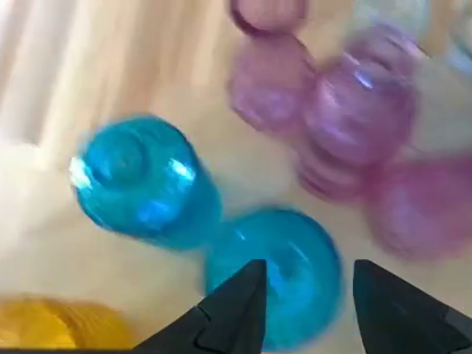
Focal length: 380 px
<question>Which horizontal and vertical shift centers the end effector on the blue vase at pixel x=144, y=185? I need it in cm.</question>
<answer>left by 7.5 cm / up by 0.7 cm</answer>
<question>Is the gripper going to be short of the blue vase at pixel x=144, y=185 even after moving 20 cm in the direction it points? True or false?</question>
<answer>false</answer>
